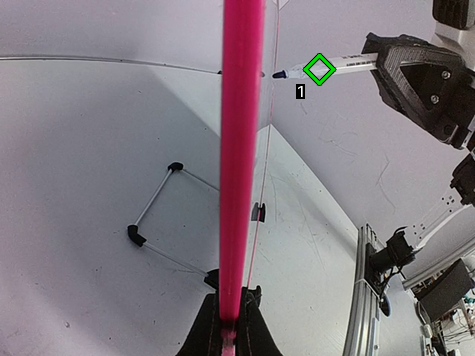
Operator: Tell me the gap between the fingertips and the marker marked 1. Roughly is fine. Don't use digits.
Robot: twelve centimetres
